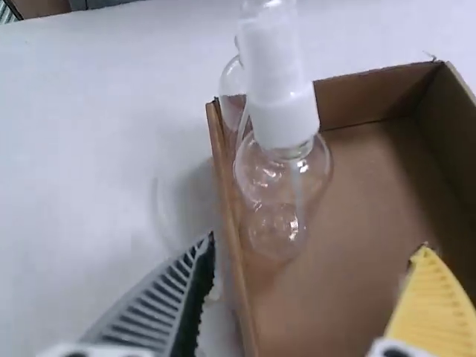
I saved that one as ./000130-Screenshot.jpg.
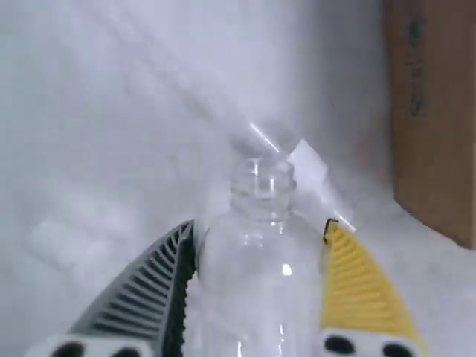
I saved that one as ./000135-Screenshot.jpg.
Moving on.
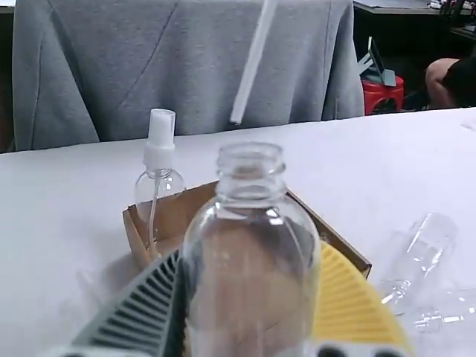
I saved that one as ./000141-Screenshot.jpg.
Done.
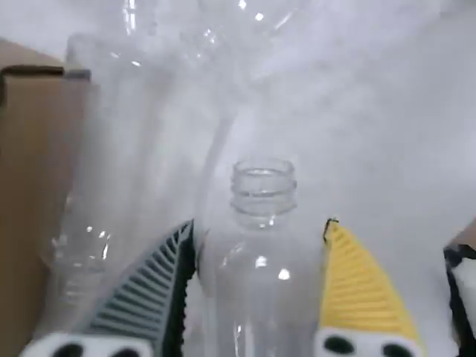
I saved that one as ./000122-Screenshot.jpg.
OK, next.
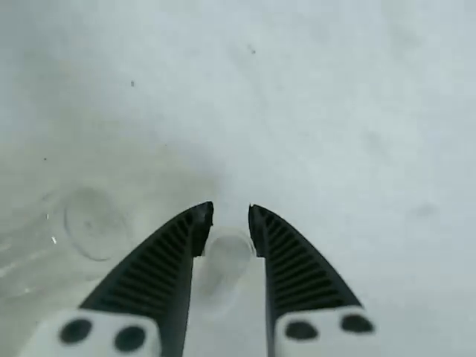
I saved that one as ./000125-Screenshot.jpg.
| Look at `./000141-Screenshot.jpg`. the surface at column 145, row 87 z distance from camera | 49.0 cm. |
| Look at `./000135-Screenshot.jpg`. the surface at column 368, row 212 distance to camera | 14.2 cm. |
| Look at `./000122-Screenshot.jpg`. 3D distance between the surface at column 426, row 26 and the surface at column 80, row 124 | 14.2 cm. |
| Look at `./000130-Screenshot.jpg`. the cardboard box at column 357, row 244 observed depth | 20.2 cm. |
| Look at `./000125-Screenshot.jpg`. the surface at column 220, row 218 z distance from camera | 16.3 cm. |
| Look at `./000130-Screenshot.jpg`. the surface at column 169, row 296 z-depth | 9.7 cm. |
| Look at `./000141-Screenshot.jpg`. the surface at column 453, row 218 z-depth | 38.2 cm. |
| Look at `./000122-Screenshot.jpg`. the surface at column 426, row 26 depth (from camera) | 12.7 cm. |
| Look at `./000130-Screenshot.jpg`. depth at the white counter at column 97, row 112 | 25.6 cm. |
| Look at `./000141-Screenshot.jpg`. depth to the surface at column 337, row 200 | 39.5 cm. |
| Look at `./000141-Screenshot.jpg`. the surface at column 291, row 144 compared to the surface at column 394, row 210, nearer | The surface at column 394, row 210. |
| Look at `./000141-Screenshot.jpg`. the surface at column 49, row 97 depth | 46.0 cm. |
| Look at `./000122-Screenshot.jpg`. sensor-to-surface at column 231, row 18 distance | 12.7 cm. |
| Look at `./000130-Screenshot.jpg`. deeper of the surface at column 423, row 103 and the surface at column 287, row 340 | The surface at column 423, row 103. |
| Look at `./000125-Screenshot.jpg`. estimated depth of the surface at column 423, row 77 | 12.9 cm. |
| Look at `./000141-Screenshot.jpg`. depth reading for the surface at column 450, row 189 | 42.5 cm. |
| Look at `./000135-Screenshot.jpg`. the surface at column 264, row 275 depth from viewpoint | 10.0 cm. |
